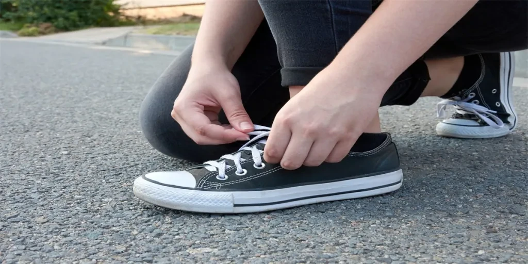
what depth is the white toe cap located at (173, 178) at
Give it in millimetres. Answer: 812 mm
